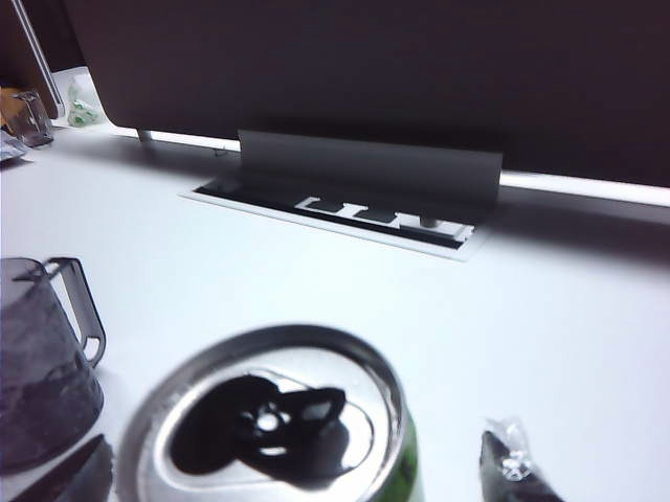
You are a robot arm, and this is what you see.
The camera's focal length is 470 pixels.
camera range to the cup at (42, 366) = 0.252 meters
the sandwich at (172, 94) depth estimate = can't see any sandwich
